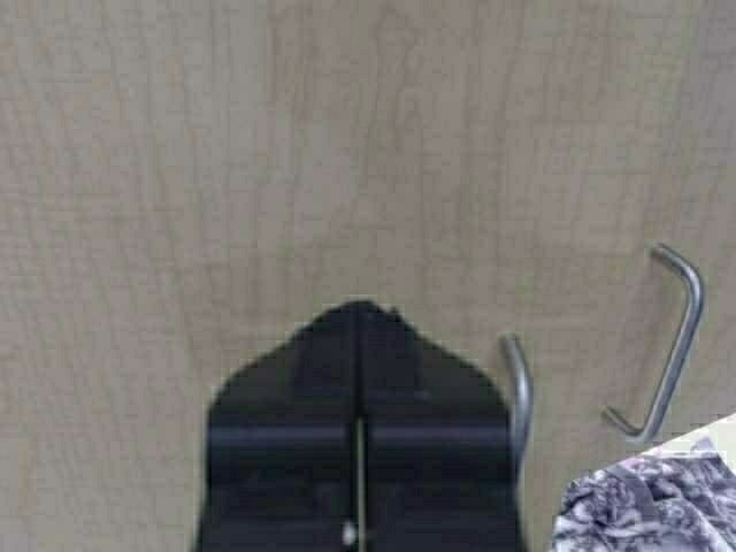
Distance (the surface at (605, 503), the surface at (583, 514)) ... 2.4 cm
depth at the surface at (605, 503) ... 73.4 cm
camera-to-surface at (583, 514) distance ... 73.4 cm
